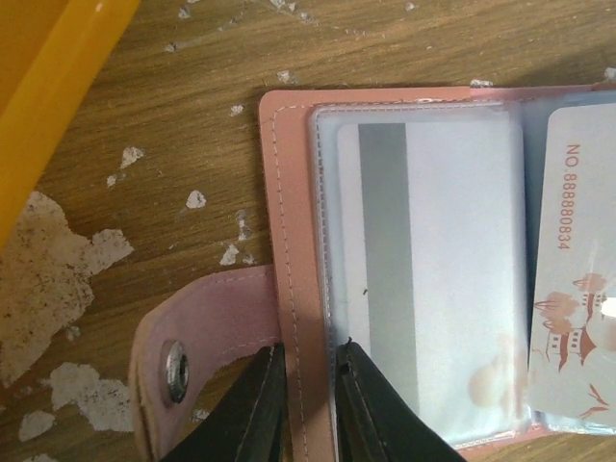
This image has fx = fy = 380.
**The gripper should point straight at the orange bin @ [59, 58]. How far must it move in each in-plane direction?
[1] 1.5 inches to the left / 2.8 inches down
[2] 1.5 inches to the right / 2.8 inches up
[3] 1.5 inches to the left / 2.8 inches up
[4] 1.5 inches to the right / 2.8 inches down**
3

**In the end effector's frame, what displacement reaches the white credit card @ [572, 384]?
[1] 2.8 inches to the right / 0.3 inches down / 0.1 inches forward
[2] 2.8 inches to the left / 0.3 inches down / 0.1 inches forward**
1

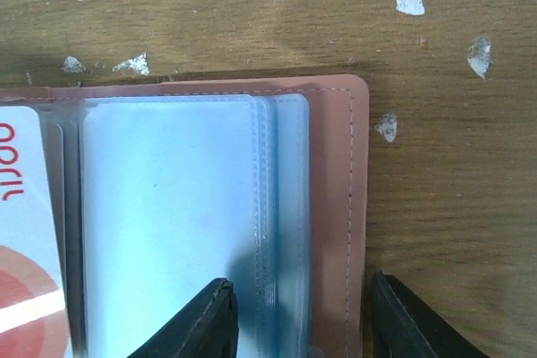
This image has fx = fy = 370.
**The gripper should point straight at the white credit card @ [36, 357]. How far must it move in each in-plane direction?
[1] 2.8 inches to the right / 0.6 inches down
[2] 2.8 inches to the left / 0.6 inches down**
2

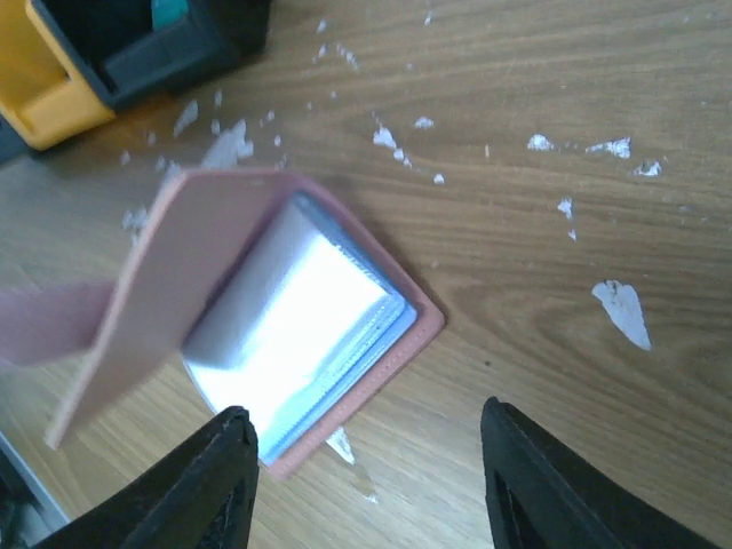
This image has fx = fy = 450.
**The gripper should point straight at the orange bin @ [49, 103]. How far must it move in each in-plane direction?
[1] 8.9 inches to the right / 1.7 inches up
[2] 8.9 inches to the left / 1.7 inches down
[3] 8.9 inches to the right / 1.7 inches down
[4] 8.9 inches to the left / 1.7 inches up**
4

